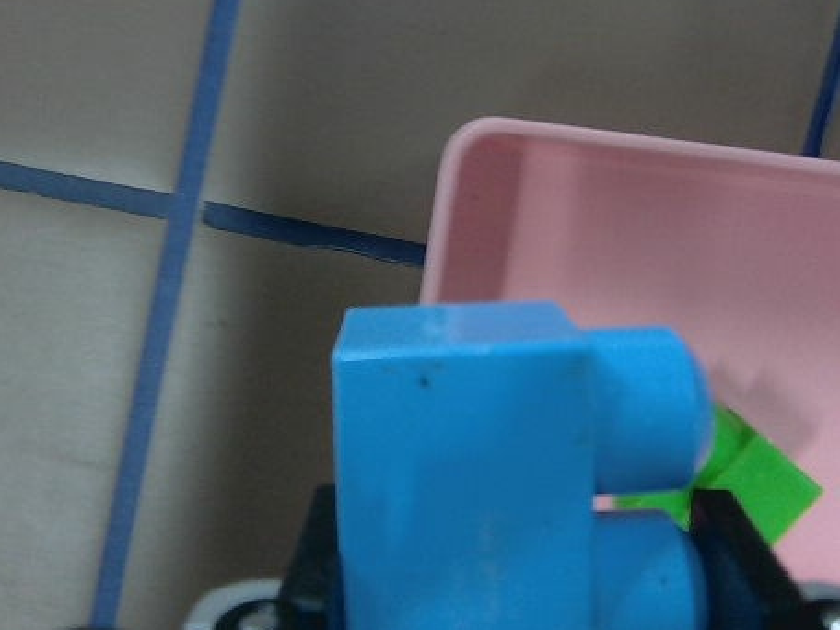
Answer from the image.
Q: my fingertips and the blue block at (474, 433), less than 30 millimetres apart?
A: Nope
